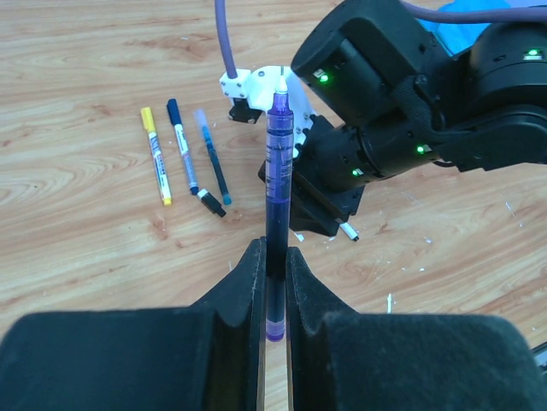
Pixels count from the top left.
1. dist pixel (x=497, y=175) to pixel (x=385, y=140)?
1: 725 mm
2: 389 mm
2: 389 mm
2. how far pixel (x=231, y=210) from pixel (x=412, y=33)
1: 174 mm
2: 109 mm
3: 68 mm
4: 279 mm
4: 279 mm
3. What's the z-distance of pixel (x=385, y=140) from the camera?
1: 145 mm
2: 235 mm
2: 235 mm
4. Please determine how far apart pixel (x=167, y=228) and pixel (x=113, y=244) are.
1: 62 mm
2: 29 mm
1: 62 mm
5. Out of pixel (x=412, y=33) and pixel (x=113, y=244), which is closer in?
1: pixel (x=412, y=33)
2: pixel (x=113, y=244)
1: pixel (x=412, y=33)
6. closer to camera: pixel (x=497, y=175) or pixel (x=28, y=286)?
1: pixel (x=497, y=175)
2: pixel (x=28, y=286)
2: pixel (x=28, y=286)
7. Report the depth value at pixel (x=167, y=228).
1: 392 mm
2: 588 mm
1: 392 mm
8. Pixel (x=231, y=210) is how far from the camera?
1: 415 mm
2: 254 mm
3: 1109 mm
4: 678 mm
1: 415 mm
